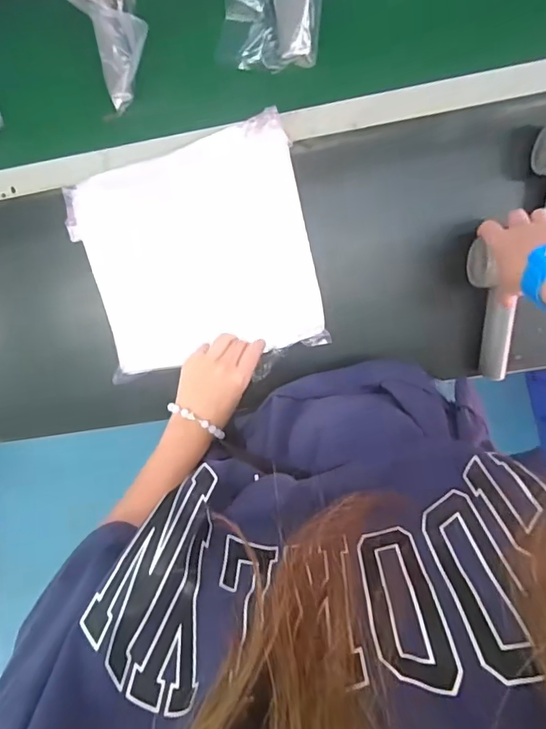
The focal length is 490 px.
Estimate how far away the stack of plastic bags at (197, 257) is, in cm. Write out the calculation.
Edge pixels: (271, 107), (322, 345)
Physical size ≈ 29.0 cm
Size in the image = √((322 − 271)² + (345 − 107)²) = 243 px
Depth = focal length × physical size / size in the image = 490 × 29.0 / 243 = 58.5 cm
